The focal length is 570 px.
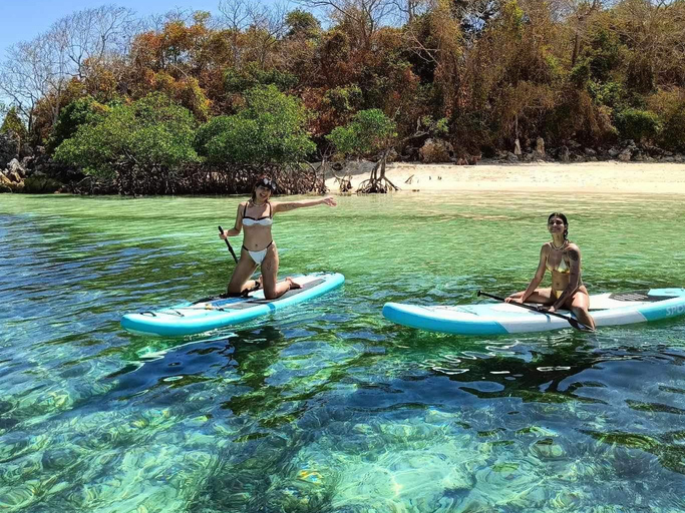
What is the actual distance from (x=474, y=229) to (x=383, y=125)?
13.3m

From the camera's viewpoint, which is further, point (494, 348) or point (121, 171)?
point (121, 171)

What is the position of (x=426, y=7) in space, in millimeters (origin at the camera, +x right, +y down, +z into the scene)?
(5121, -15145, 34916)

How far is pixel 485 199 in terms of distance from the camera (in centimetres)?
2207

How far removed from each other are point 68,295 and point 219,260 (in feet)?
10.0

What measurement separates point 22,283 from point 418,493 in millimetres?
7841

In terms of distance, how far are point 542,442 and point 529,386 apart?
2.88 ft

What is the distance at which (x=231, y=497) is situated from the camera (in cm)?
317

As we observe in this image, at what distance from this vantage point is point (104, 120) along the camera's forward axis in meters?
29.0

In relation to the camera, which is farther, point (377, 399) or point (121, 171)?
point (121, 171)

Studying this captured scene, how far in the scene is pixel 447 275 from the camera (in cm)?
873

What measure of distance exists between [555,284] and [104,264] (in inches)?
309

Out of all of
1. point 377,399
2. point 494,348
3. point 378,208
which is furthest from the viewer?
point 378,208

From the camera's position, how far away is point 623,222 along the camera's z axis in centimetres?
1444

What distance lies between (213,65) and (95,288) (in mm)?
34482

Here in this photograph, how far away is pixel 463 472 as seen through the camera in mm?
3393

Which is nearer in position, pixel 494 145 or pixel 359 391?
pixel 359 391

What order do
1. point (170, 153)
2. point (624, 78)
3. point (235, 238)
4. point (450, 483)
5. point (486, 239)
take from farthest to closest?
1. point (624, 78)
2. point (170, 153)
3. point (235, 238)
4. point (486, 239)
5. point (450, 483)

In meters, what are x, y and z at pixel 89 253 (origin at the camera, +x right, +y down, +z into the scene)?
(-5.09, -0.05, 11.61)

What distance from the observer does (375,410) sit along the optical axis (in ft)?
13.7

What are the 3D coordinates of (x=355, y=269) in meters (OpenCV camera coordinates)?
(0.22, 0.21, 9.47)

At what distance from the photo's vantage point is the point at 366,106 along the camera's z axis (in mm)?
34088

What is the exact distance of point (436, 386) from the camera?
4.56 meters
